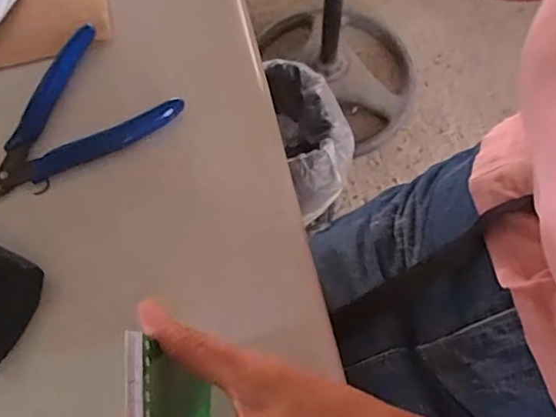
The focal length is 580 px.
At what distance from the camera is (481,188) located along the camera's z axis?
39.2cm

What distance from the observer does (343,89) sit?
1233 mm

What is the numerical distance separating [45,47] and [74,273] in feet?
0.517

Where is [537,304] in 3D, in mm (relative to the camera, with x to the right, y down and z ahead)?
(149, 55, 333)

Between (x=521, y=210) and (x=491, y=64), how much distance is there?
41.51 inches

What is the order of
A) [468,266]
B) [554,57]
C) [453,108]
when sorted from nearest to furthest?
[554,57], [468,266], [453,108]

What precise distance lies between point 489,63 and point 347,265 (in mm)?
986

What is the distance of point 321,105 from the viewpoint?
904 millimetres

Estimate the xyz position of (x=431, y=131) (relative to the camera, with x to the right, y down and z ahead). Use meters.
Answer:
(0.330, -0.165, 1.251)

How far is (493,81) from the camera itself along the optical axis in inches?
51.03

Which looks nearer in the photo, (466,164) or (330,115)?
(466,164)

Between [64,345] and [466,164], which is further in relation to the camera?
[466,164]

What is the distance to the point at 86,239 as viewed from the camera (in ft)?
1.047

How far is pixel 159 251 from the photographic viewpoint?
0.316 meters

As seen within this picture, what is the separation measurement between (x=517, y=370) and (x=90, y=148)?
0.959ft

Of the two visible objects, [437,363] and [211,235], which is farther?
[437,363]

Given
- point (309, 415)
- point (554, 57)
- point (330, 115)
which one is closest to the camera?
point (309, 415)

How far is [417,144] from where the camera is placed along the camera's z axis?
1.240m

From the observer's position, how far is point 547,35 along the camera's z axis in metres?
0.271

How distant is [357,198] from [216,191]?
0.884 metres

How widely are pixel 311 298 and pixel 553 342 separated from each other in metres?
0.148

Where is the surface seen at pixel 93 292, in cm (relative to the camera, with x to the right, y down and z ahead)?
(-9.9, 4.5, 30.4)

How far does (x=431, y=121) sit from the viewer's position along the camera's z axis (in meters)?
1.259
